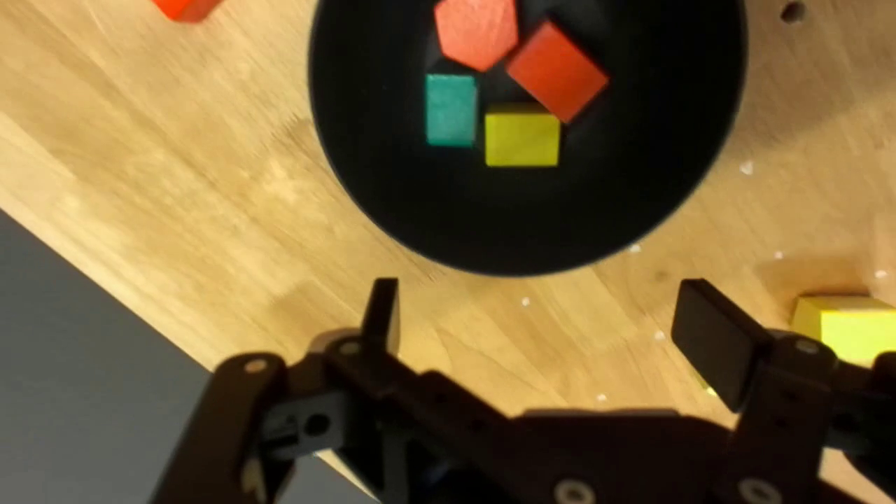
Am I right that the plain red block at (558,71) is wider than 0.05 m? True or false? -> false
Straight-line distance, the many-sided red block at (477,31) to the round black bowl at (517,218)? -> ~0.097 m
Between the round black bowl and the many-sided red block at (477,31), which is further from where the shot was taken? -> the round black bowl
